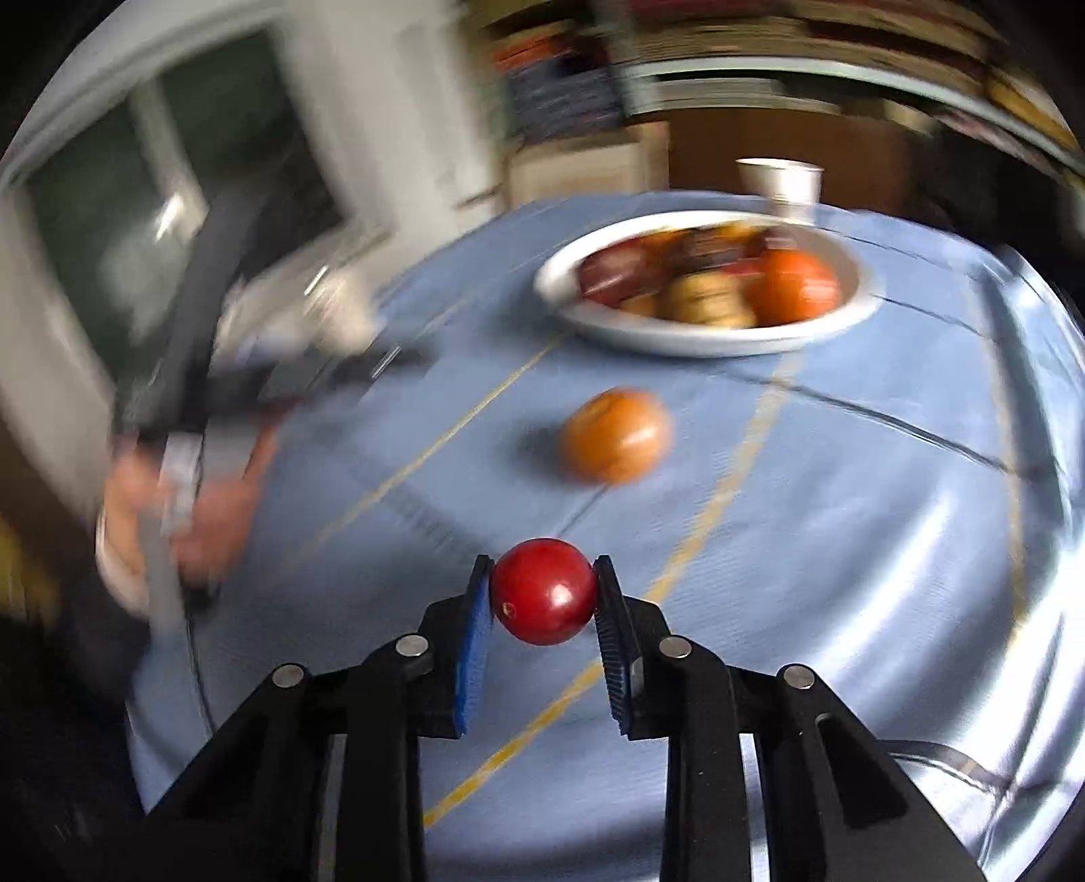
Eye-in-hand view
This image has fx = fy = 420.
Next: the red tomato seen at x=540, y=583 or the orange fruit seen at x=616, y=439, which is closer to the camera? -> The red tomato.
In the real world, how wide is the red tomato seen at x=540, y=583? -> Approximately 2.8 cm.
How wide must the gripper open to fit around the orange fruit seen at x=616, y=439? -> Approximately 4.8 cm.
Can you estimate how far the paper cup seen at x=788, y=185 is from the red tomato seen at x=540, y=583? -> Approximately 47.4 cm.
Work out how far the paper cup is from the camera's viewpoint. -> Approximately 31.9 cm.
